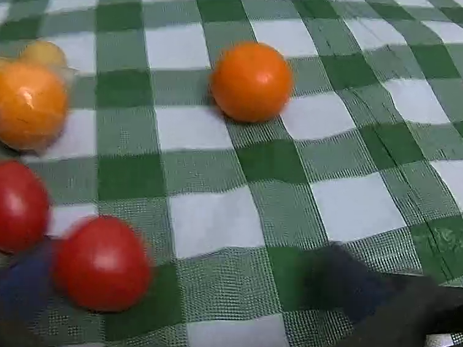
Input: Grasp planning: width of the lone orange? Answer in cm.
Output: About 3.6 centimetres.
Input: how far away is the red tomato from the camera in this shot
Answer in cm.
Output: About 12.8 centimetres.
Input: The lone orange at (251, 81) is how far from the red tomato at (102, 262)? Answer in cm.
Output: About 10.3 centimetres.
